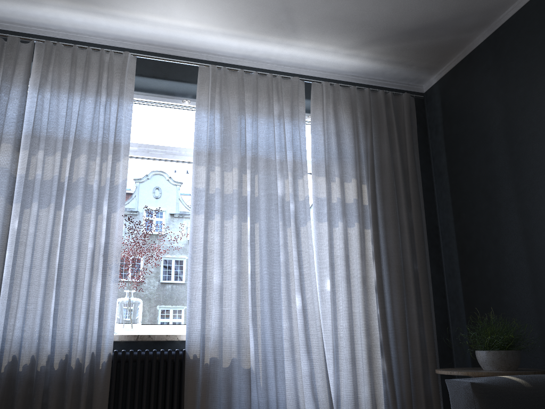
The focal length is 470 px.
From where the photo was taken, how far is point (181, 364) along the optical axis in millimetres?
3022

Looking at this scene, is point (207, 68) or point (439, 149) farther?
point (439, 149)

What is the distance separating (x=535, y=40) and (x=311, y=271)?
211 centimetres

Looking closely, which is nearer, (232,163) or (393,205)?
(232,163)

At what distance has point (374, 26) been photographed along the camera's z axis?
3.46 m

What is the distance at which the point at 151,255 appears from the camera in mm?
3432

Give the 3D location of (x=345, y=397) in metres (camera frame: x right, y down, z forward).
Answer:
(0.49, 1.24, 3.16)

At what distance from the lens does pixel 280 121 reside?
3.53 meters

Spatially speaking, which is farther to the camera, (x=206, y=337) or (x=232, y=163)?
(x=232, y=163)

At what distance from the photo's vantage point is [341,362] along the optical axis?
3161 millimetres

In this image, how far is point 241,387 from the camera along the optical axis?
294cm

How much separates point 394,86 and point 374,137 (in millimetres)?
702

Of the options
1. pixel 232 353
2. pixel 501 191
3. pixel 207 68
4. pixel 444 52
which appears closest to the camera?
pixel 232 353

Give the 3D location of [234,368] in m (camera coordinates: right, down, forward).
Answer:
(-0.24, 1.00, 3.00)

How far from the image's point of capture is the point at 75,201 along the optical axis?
9.83ft

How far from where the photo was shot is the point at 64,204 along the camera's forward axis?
2989 millimetres

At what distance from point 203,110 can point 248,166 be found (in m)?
0.53

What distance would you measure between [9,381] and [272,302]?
1596 mm

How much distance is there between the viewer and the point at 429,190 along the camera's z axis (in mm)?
4003

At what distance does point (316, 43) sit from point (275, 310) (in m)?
2.04

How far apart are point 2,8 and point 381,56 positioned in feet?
9.18

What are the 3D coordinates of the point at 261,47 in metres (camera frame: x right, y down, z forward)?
(-0.09, -1.28, 3.69)

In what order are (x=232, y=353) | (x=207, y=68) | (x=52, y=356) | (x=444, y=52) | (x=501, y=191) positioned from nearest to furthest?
(x=52, y=356)
(x=232, y=353)
(x=501, y=191)
(x=207, y=68)
(x=444, y=52)
